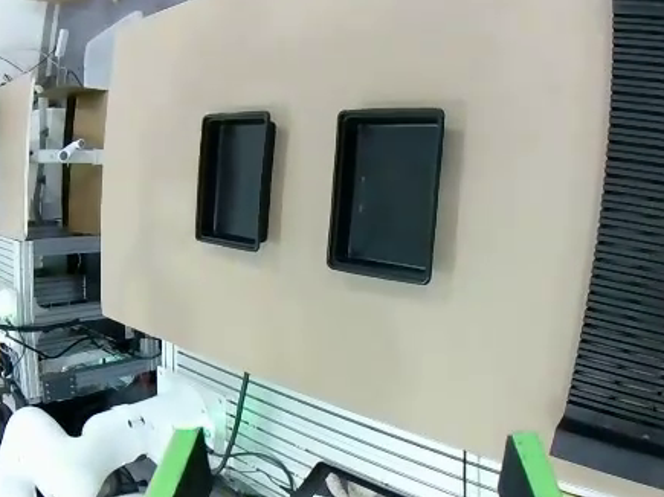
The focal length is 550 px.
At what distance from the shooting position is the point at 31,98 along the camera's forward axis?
1.640 metres

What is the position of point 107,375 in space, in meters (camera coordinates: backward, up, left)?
(-2.154, -0.528, 0.960)

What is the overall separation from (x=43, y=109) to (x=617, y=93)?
8.280ft

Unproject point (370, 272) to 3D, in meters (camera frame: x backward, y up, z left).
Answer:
(-0.621, -0.027, -0.043)

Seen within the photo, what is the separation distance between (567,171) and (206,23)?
617 millimetres

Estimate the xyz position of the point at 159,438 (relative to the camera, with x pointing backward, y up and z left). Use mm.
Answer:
(-990, -367, 341)

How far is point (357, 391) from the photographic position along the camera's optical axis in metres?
0.675

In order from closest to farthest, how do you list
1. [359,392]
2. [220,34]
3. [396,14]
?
[396,14], [359,392], [220,34]

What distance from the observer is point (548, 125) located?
0.513 meters

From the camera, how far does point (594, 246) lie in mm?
489

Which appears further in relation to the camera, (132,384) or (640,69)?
(132,384)

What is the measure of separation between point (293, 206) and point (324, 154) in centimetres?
8.4

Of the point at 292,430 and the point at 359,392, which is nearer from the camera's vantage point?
the point at 359,392

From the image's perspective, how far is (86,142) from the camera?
208.5 centimetres

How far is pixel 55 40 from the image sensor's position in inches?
123.27

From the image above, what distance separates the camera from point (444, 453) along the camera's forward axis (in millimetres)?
750

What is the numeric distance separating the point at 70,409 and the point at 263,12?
237.3cm

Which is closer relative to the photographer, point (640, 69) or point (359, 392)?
point (640, 69)

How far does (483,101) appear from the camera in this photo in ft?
1.827

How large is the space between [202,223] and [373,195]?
0.969ft

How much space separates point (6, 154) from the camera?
1.793 metres

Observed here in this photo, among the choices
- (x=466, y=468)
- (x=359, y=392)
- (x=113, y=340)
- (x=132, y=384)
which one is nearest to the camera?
(x=359, y=392)

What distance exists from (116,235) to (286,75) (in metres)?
0.507
